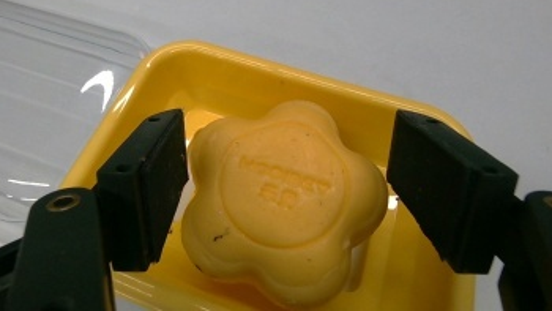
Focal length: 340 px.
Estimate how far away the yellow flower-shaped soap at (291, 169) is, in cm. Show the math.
Actual size ≈ 5.9 cm
Edges: (247, 282), (317, 106)
Apparent size = √((317 - 247)² + (282 - 106)²) = 189 px
Distance from the camera = focal length · actual size / apparent size = 340 · 5.9 / 189 = 10.6 cm
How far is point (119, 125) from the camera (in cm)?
12.4
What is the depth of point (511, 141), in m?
0.16
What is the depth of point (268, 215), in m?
0.10
